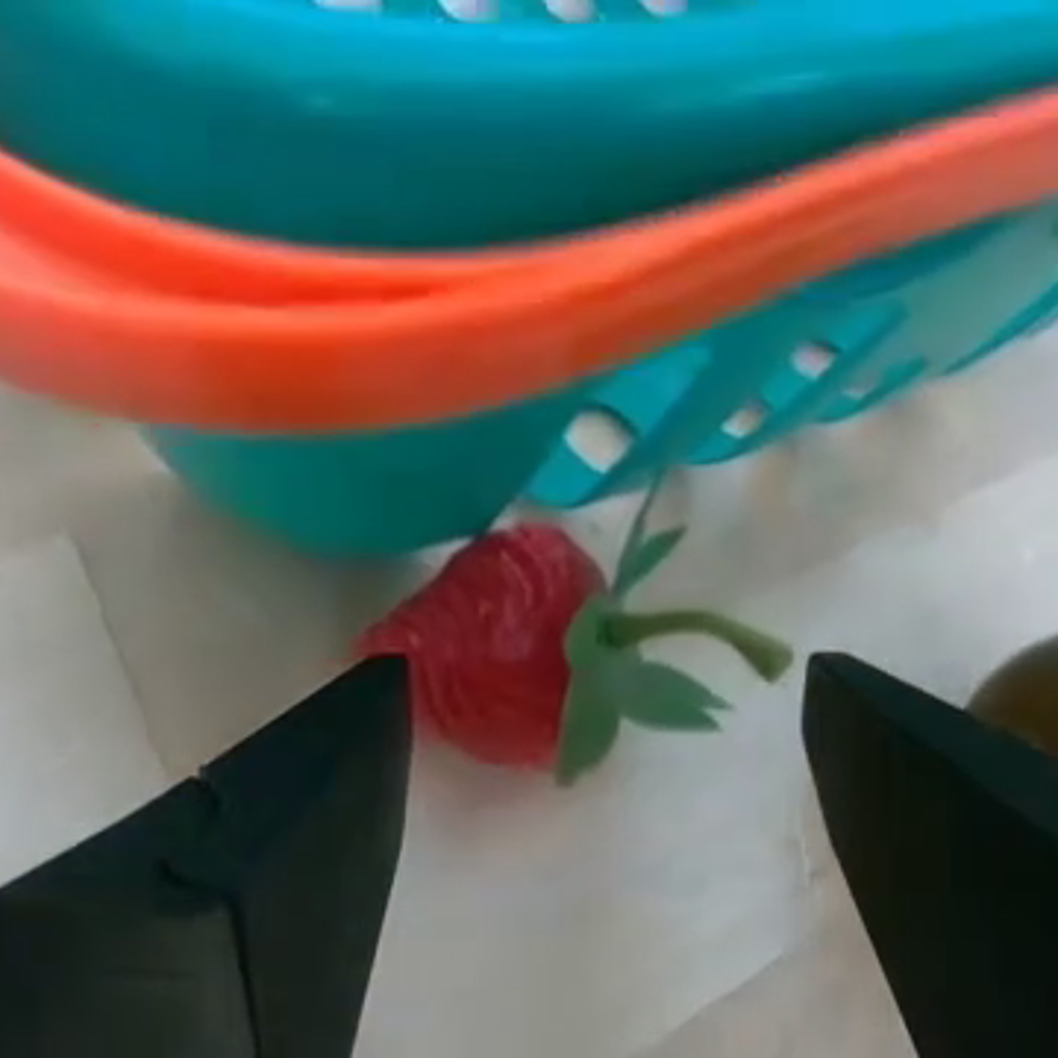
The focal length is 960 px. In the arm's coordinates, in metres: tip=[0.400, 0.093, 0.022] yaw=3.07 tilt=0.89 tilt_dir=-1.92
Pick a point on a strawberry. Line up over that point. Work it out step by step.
Strawberry: at (486, 639)
Going straight down, the gripper lands at: (565, 744)
Error right in the image ≈ -0.014 m
Error up in the image ≈ 0.009 m
Image right, in the arm's axes = (cos(yaw), sin(yaw)) = (cos(3.07), sin(3.07)) = (-0.997, 0.072)
Image up, in the arm's axes = (-sin(yaw), cos(yaw)) = (-0.072, -0.997)
Move = error right * image right + error up * image up = -0.014 * (-0.997, 0.072) + 0.009 * (-0.072, -0.997) = (0.013, -0.010) m
New position = tip + move = (0.400, 0.093) + (0.013, -0.010) = (0.413, 0.083) m
Distance to move = sqrt(0.013^2 + (-0.010)^2) = 0.016 m
Lined up to begin with (within 0.02 m)? 0.016 < 0.02, so yes
